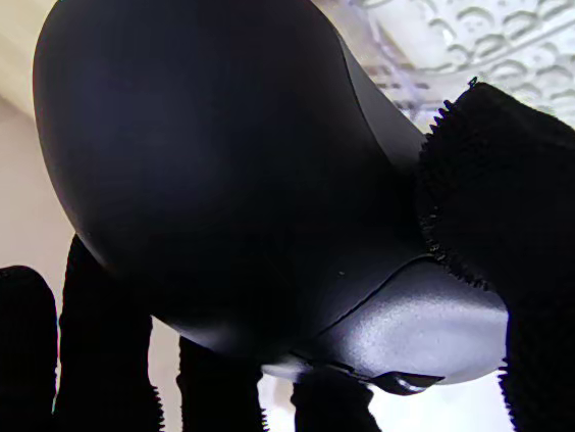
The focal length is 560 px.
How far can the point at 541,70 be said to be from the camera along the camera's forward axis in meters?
0.305

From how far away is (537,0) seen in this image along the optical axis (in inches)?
10.67

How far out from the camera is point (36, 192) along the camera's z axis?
41.6cm

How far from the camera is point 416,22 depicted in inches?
12.40

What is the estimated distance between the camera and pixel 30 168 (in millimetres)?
414

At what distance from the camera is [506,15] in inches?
11.23
